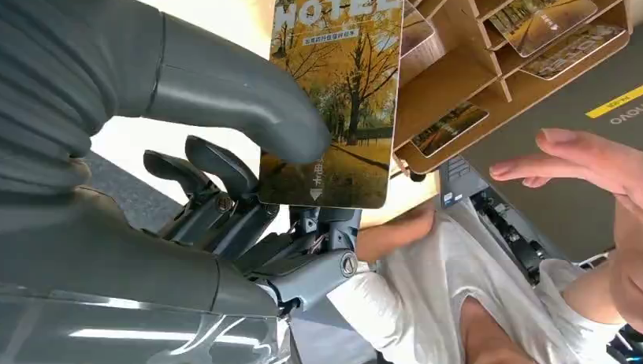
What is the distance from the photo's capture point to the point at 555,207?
0.336 meters

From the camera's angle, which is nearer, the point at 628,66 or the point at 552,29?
the point at 552,29

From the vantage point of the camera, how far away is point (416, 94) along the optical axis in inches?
11.83

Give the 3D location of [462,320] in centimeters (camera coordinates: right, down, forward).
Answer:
(25.0, 24.5, 59.4)

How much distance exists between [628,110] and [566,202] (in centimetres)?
15.1

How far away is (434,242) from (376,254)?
0.119 meters

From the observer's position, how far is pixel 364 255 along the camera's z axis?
658 millimetres

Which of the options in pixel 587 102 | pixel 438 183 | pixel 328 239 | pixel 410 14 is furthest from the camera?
pixel 438 183

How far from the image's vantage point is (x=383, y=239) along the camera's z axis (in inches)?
26.03

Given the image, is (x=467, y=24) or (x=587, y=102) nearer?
(x=467, y=24)

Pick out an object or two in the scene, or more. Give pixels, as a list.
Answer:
- hotel card (337, 98)

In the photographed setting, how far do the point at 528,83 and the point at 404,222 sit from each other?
1.401ft

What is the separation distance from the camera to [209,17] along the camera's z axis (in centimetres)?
27.7

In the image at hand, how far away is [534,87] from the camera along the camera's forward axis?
0.277 m

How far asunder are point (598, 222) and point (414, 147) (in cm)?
18.8

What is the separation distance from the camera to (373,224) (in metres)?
0.659

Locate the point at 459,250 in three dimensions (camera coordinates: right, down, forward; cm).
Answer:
(26.9, 13.4, 65.6)

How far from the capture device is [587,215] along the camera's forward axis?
31.8 centimetres
